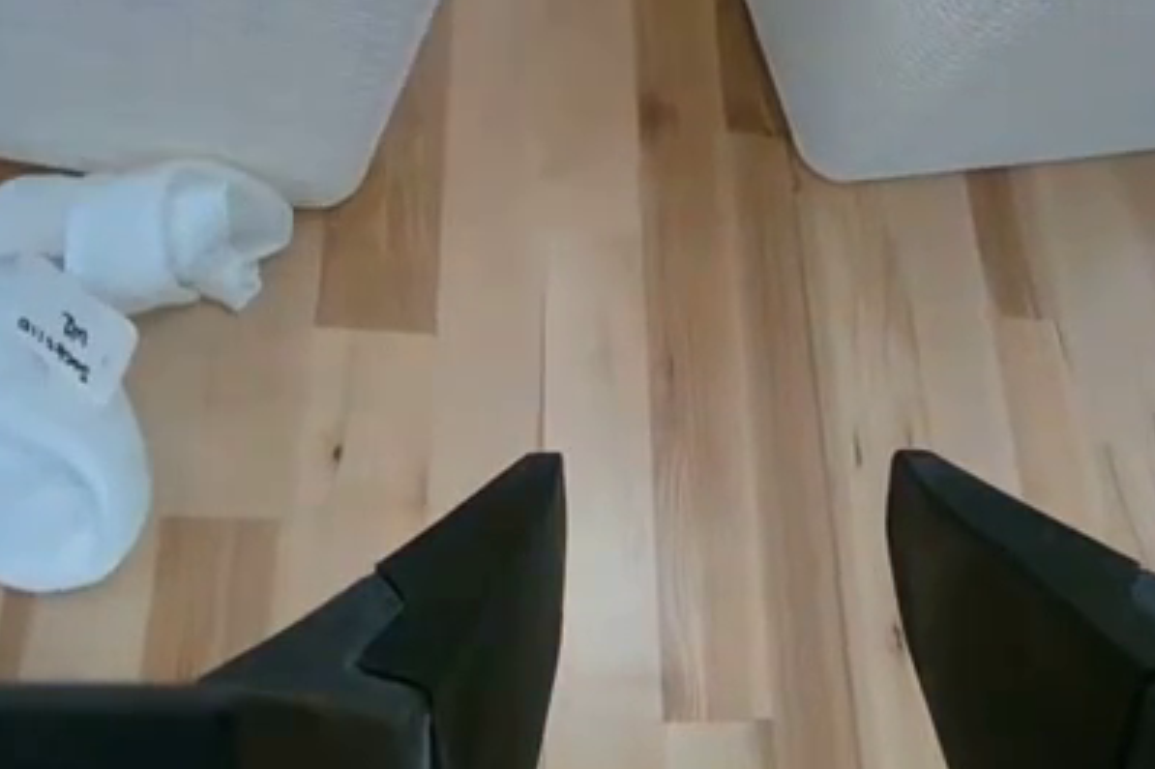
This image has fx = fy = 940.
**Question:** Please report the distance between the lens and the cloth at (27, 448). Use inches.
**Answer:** 11.9 inches

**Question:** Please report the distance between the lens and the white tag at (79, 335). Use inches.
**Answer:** 12.0 inches

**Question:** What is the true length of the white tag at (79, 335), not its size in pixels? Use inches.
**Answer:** 1.6 inches

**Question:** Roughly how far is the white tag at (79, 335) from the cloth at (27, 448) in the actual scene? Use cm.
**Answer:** 4.0 centimeters

